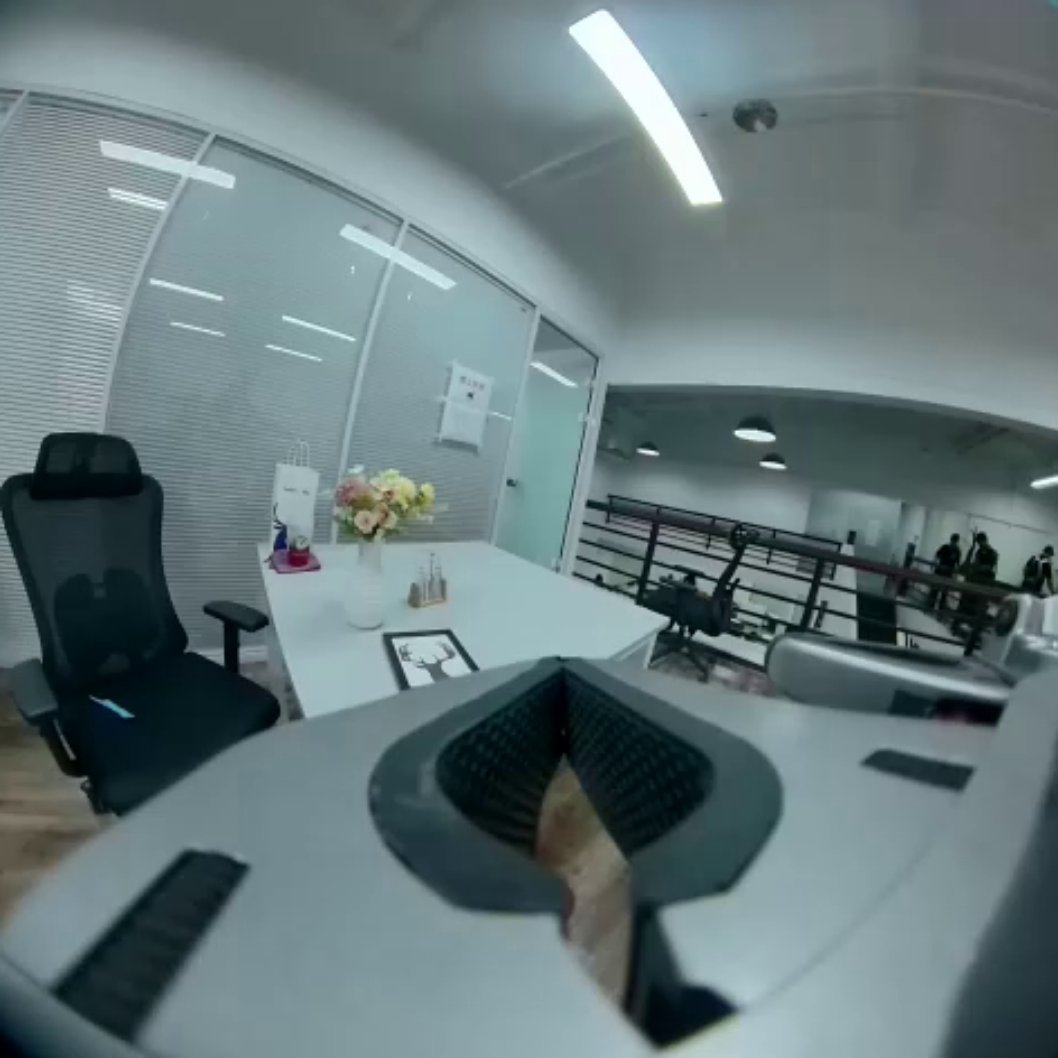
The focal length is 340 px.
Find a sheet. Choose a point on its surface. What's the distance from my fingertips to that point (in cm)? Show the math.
Where the fingertips would meet: pixel (582, 641), depth: about 11.0 cm
Sheet: pixel (465, 400), depth: about 201.8 cm
Forward = object depth - fingertip depth = 201.8 - 11.0 = 190.8 cm
Right of the fingertips: about -59.2 cm
Down from the fingertips: about -59.5 cm
Straight-line distance = sqrt(forward^2 + right^2 + down^2) = sqrt(190.8^2 + (-59.2)^2 + (-59.5)^2) = 208.4 cm
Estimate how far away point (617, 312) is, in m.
3.145
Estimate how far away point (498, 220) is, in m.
1.914
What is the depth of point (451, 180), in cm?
158.4
